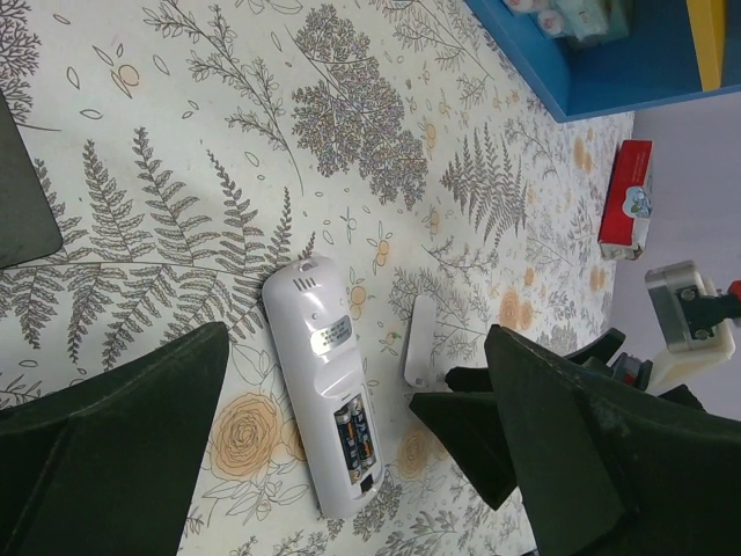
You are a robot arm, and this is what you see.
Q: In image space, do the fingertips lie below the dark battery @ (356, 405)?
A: no
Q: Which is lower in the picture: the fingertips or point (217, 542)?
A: point (217, 542)
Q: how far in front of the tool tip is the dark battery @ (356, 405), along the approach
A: 2.2 cm
